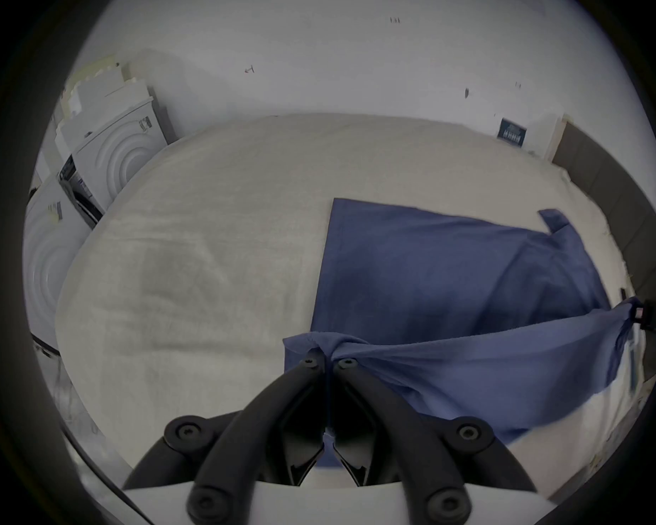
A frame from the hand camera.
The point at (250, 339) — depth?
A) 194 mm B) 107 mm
A
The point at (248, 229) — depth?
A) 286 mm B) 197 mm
A
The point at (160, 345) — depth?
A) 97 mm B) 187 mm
B
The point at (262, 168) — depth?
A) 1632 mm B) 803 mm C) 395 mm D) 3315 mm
C
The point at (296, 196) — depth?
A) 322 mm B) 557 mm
A
